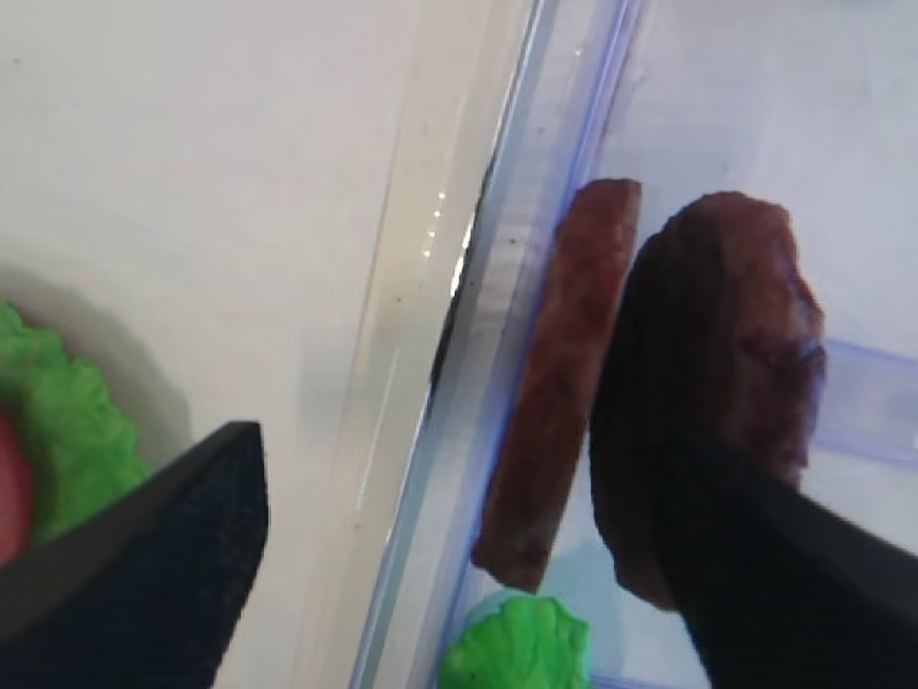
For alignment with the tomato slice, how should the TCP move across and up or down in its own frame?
left by 11.4 cm / down by 3.7 cm
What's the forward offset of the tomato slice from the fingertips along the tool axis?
around 5.0 cm
